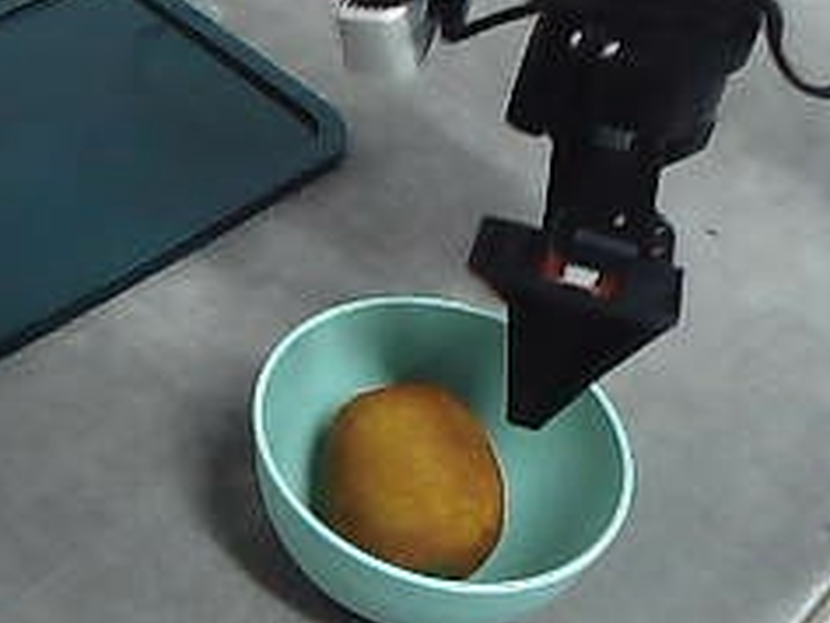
[request] Would the plate at (1,155) appear on the right or left if this photo were shown unmirrored?
A) right
B) left
[reply] B) left
[request] Suppose a robot must pull the plate at (1,155), not push it, so it ends up further off-centre in the image. Which side of the plate at (1,155) should the gripper hold, right or left?
A) left
B) right
[reply] A) left
